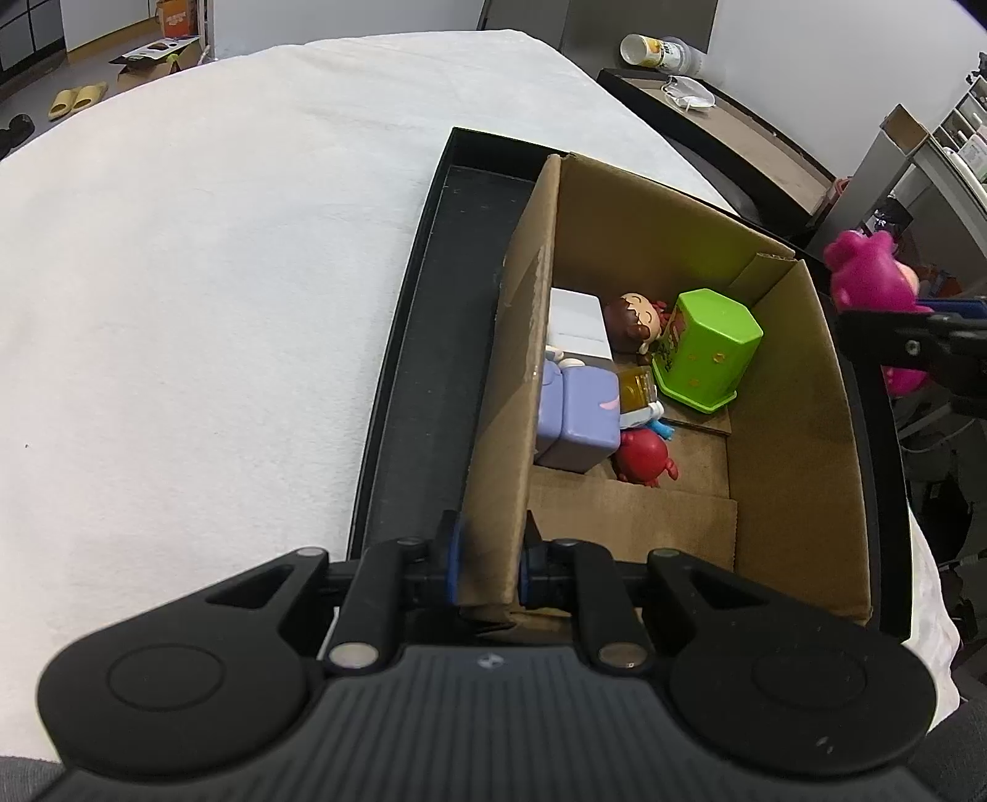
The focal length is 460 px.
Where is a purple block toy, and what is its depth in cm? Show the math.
Position in the image: (591, 393)
Opposite edges: (572, 471), (601, 368)
Size in pixels = sqrt((601 - 572)**2 + (471 - 368)**2) = 107 px
True size ~ 4.9 cm
Distance = focal length * true size / size in pixels = 460 * 4.9 / 107 = 21.1 cm
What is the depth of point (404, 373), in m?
0.23
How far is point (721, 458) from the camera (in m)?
0.24
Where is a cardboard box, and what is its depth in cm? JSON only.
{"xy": [765, 500], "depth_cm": 20.3}
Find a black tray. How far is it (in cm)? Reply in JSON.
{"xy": [433, 374], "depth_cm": 23.3}
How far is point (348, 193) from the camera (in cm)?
28.3
